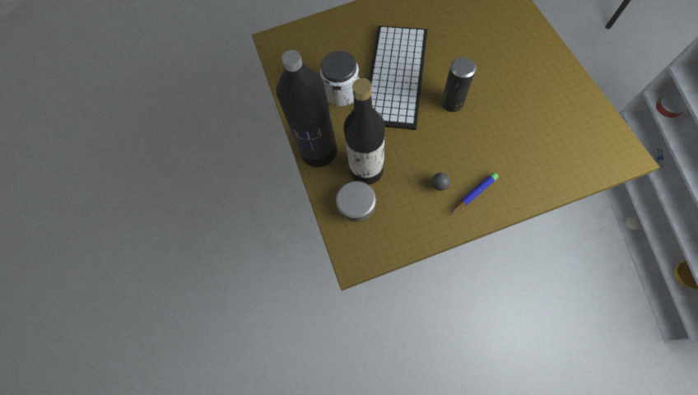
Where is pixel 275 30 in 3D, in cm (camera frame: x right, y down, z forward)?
(-20.2, -45.9, 104.6)

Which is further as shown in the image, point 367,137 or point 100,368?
point 100,368

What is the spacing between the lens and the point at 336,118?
0.929 meters

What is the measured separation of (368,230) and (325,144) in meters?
0.205

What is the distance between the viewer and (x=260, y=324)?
158.1 cm

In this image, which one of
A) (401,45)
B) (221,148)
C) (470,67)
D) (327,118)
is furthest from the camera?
(221,148)

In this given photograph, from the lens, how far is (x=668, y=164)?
1426 millimetres

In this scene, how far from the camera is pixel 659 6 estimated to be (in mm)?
2039

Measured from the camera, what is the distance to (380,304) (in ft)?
5.177

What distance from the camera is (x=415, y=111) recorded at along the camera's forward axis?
90.5 cm

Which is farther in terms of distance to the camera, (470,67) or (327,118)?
(470,67)

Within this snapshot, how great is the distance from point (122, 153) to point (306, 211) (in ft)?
3.317

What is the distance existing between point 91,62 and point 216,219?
1277 mm

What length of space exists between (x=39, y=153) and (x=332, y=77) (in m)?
1.921

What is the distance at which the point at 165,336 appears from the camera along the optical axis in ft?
5.215

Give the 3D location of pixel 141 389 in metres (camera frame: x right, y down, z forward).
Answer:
(-0.824, 0.765, 1.520)

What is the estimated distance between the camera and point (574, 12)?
2.064 meters

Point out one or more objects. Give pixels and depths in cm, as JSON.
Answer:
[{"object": "jar", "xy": [339, 76], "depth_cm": 84.7}, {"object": "marker", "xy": [476, 191], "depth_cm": 81.8}, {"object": "can", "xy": [355, 201], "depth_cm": 80.9}, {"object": "ball", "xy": [440, 181], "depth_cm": 80.9}]
